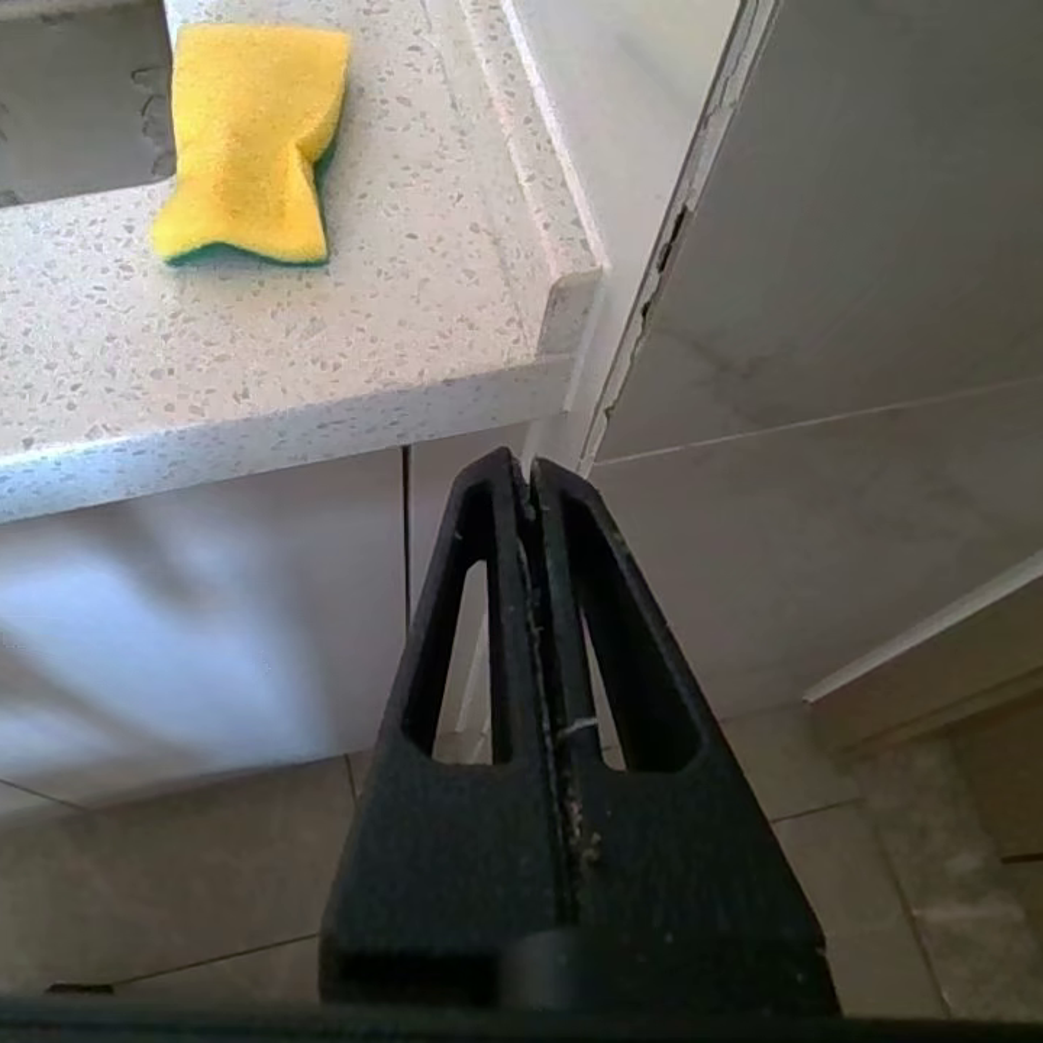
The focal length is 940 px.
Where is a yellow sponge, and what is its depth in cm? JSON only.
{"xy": [261, 74], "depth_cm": 33.9}
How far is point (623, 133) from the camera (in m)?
0.255
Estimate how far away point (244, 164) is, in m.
0.323
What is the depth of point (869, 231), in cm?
26.8
